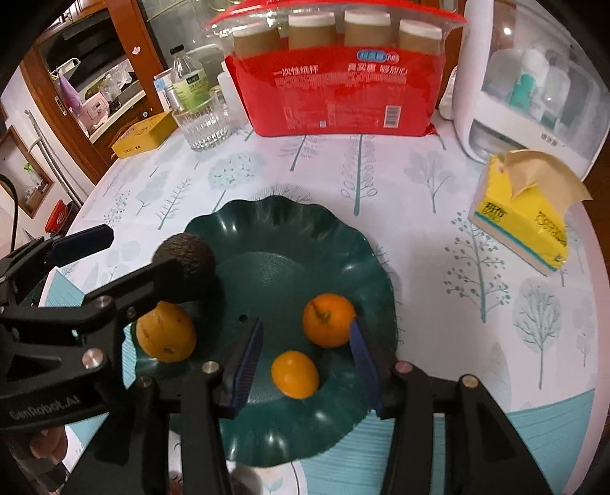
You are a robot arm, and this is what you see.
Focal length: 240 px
Depth-wise, which is further back, the spot at x=439, y=400 or the spot at x=429, y=304?
Answer: The spot at x=429, y=304.
Depth-wise, which is further back, the spot at x=446, y=390 or the spot at x=431, y=173?
Answer: The spot at x=431, y=173.
How far apart are the spot at x=446, y=390 and the spot at x=211, y=102 in real space, point to point?
Answer: 0.430 m.
